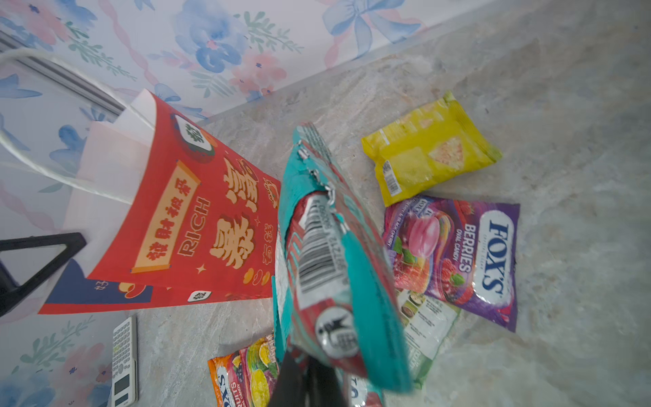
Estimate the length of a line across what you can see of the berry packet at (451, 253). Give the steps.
True size ≈ 11.9 cm
Endpoints: (447, 302), (456, 199)
Size in pixels = √((456 − 447)² + (302 − 199)²) = 103 px
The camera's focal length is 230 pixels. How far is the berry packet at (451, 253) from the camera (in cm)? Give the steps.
Distance = focal length × true size / size in pixels = 230 × 11.9 / 103 = 26.6 cm
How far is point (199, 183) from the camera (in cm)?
24.2
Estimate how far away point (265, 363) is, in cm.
34.3
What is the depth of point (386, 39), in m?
0.448
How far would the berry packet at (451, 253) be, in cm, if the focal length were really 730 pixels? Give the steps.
Distance = focal length × true size / size in pixels = 730 × 11.9 / 103 = 84.3 cm
